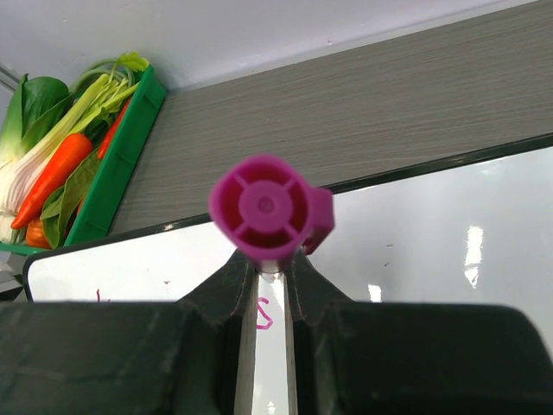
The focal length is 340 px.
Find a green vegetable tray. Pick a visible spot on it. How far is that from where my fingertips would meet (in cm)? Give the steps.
Where the fingertips would meet: at (271, 248), depth ≈ 14.9 cm
Green vegetable tray: at (95, 218), depth ≈ 51.0 cm
Forward = object depth - fingertip depth = 51.0 - 14.9 = 36.1 cm
Right of the fingertips ≈ -27.4 cm
Down from the fingertips ≈ -0.1 cm
Total distance = √(forward² + right² + down²) = √(36.1² + (-27.4)² + (-0.1)²) = 45.3 cm
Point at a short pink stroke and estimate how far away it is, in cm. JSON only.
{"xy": [270, 323], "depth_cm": 20.6}
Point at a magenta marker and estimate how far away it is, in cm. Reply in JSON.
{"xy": [263, 205], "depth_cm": 5.7}
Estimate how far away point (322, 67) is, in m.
0.495
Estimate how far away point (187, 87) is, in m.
0.654
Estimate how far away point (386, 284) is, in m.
0.175
